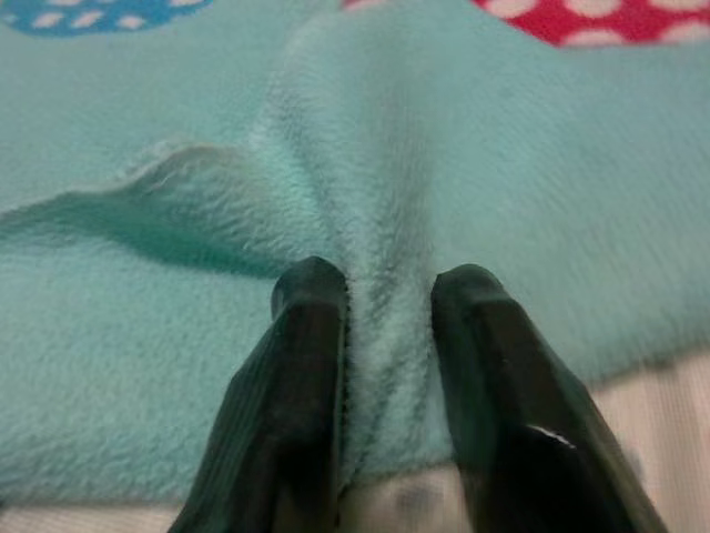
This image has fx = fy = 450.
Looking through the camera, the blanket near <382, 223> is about 90 millimetres away.
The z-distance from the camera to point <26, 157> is 128 millimetres.
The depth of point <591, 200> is 105 millimetres.
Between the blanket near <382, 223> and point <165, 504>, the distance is 63 millimetres.
